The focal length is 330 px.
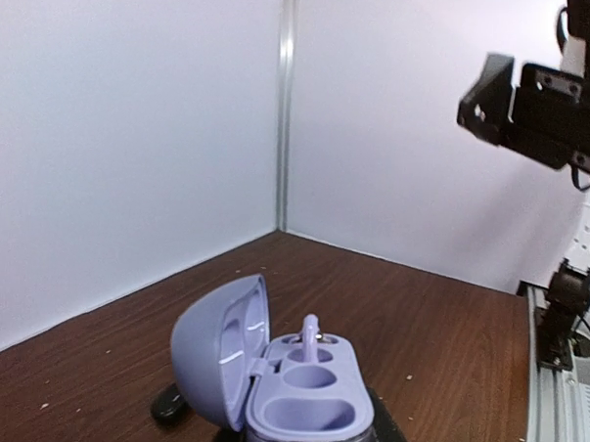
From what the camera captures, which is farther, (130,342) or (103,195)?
(103,195)

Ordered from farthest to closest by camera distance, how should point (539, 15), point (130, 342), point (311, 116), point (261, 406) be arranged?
point (311, 116) > point (539, 15) > point (130, 342) > point (261, 406)

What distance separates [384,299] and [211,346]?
607 mm

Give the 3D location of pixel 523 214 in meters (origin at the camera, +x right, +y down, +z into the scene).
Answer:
(0.527, -0.018, 0.632)

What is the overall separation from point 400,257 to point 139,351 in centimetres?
66.5

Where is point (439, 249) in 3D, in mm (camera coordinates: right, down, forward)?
(364, 71, 770)

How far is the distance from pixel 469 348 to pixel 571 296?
198 millimetres

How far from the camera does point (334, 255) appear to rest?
2.690 ft

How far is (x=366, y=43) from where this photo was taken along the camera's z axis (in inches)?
29.41

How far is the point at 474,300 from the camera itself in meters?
0.606

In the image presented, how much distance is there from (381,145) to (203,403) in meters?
0.814

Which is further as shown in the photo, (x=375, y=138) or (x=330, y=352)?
(x=375, y=138)

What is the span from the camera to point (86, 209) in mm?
527

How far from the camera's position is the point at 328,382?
75 millimetres

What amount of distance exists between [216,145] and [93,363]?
554mm

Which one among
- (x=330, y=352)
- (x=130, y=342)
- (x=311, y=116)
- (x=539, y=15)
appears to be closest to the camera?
(x=330, y=352)

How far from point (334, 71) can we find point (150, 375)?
31.85 inches

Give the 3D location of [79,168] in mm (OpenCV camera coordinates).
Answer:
(-388, -96, 502)

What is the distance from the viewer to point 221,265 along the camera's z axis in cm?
74.4

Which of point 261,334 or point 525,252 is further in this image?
point 525,252

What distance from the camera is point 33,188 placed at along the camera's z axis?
433 millimetres

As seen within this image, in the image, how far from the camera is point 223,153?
0.796m

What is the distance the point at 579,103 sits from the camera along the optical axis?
145 mm
